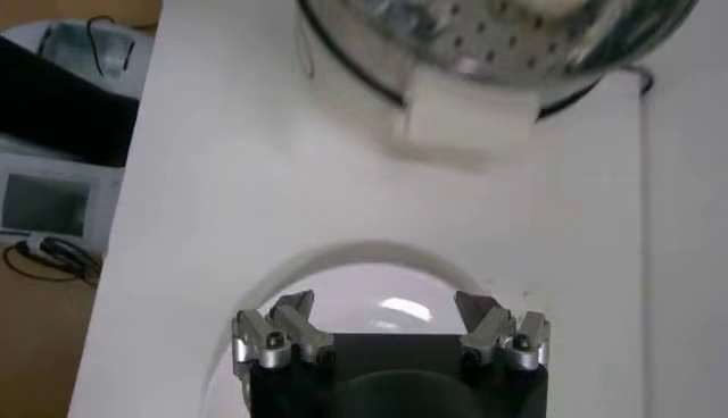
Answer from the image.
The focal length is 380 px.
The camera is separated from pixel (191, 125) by 402 millimeters.
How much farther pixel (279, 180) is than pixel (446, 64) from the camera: 187 millimeters.
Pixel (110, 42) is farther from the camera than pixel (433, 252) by 521 millimeters.
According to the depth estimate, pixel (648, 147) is 467 millimeters from the camera.
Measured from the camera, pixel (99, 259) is 844 millimeters away.
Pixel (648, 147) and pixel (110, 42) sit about 1155 millimeters from each other.
